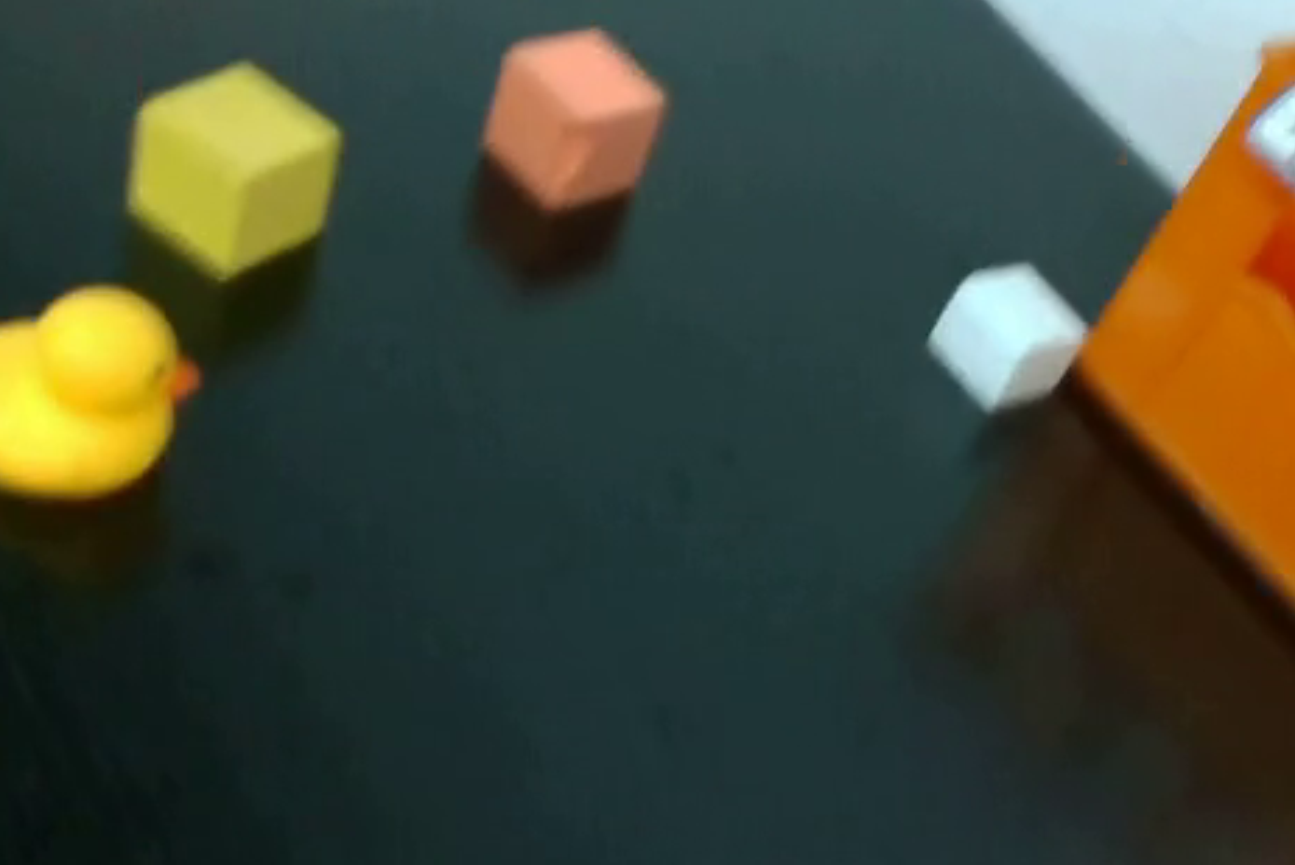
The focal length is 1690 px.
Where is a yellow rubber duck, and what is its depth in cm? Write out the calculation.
Location: (74, 390)
Endpoints: (79, 292), (79, 496)
Span in pixels = 496 − 292 = 204 px
Real span ≈ 4.6 cm
Distance from the camera = focal length × real span / span in pixels = 1690 × 4.6 / 204 = 38.1 cm
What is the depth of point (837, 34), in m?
0.66
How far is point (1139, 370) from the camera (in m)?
0.57
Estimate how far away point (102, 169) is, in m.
0.46
